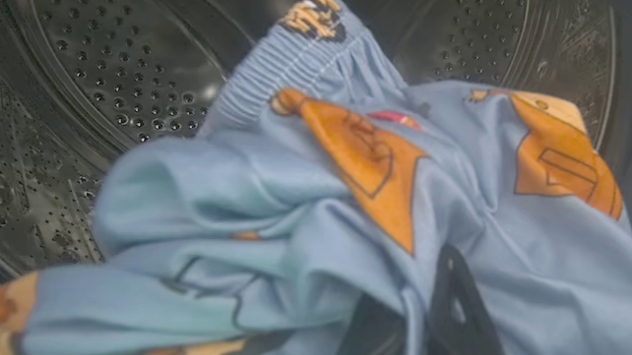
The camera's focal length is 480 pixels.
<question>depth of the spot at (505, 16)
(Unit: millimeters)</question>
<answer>I'd estimate 424 mm.</answer>
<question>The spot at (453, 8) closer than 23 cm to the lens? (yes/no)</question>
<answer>no</answer>
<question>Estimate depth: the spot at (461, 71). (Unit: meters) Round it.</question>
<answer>The spot at (461, 71) sits about 0.45 m away.</answer>
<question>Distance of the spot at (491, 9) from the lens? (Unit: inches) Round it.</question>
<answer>It's about 17 in away.</answer>
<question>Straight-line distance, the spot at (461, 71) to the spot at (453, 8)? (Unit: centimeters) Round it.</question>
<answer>Best guess: 6 cm.</answer>
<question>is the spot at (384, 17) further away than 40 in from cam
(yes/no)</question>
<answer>no</answer>
